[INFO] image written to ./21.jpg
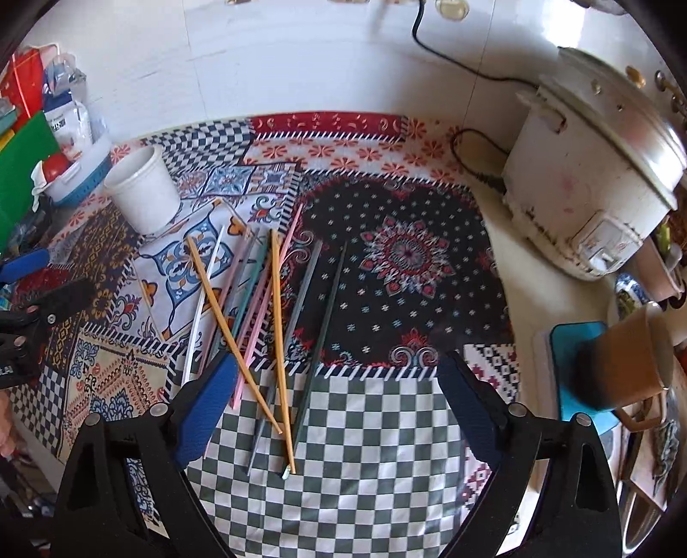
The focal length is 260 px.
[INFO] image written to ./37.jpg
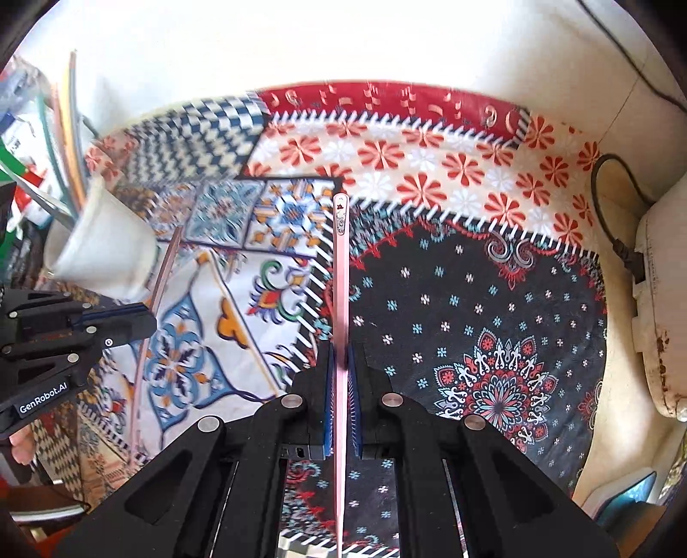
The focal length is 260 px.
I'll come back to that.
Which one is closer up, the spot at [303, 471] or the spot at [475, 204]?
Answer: spot at [303, 471]
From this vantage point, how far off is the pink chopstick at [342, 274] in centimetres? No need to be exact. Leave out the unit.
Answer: 12
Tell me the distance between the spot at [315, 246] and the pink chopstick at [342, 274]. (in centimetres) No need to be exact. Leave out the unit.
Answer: 7
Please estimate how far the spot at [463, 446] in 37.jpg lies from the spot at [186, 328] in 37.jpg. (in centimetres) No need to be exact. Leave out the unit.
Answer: 20
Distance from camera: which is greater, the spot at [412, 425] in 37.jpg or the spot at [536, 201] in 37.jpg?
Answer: spot at [536, 201] in 37.jpg
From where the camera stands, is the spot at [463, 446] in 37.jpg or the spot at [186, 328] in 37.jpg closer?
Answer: spot at [463, 446] in 37.jpg
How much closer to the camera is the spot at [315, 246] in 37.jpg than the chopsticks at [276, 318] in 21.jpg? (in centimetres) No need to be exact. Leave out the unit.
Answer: 4
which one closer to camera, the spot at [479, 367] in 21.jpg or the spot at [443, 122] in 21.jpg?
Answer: spot at [479, 367] in 21.jpg
